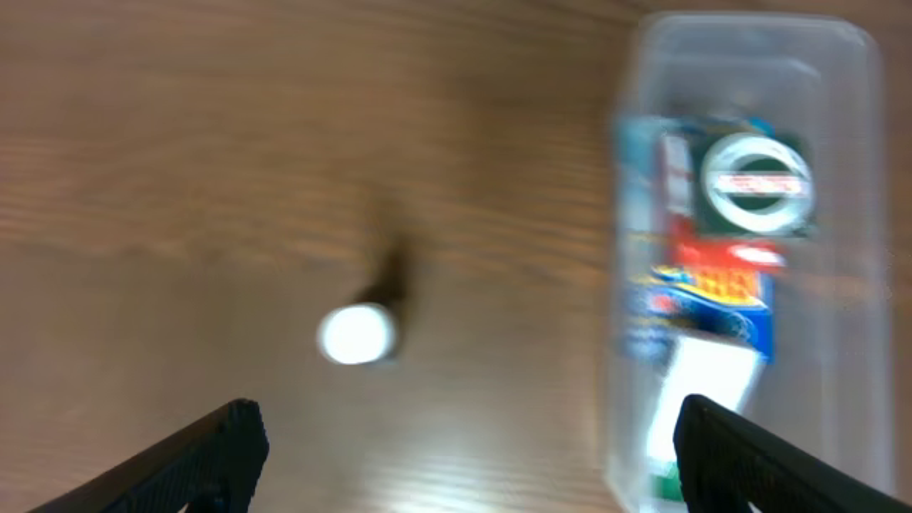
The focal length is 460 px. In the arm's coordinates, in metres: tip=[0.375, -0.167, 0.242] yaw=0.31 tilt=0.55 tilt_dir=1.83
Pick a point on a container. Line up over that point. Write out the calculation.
Container: at (777, 70)
Going straight down, the gripper lands at: (446, 334)
Offset right in the picture ≈ 0.194 m
Offset up in the picture ≈ 0.164 m
Picture right, in the arm's axes = (cos(yaw), sin(yaw)) = (cos(0.31), sin(0.31)) = (0.952, 0.305)
Picture up, in the arm's axes = (-sin(yaw), cos(yaw)) = (-0.305, 0.952)
Move = offset right × picture right + offset up × picture up = 0.194 × (0.952, 0.305) + 0.164 × (-0.305, 0.952) = (0.135, 0.215) m
New position = tip + move = (0.375, -0.167) + (0.135, 0.215) = (0.510, 0.048) m
Length of the move = √(0.135² + 0.215²) = 0.254 m
Lined up before moving (within 0.02 m)? 0.254 ≥ 0.02, so no
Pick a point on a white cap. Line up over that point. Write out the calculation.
White cap: at (356, 332)
Going straight down, the gripper lands at: (446, 334)
Offset right in the picture ≈ -0.047 m
Offset up in the picture ≈ 0.009 m
Picture right, in the arm's axes = (cos(yaw), sin(yaw)) = (cos(0.31), sin(0.31)) = (0.952, 0.305)
Picture up, in the arm's axes = (-sin(yaw), cos(yaw)) = (-0.305, 0.952)
Move = offset right × picture right + offset up × picture up = -0.047 × (0.952, 0.305) + 0.009 × (-0.305, 0.952) = (-0.047, -0.006) m
New position = tip + move = (0.375, -0.167) + (-0.047, -0.006) = (0.328, -0.173) m
Length of the move = √((-0.047)² + (-0.006)²) = 0.047 m
Lined up before moving (within 0.02 m)? 0.047 ≥ 0.02, so no
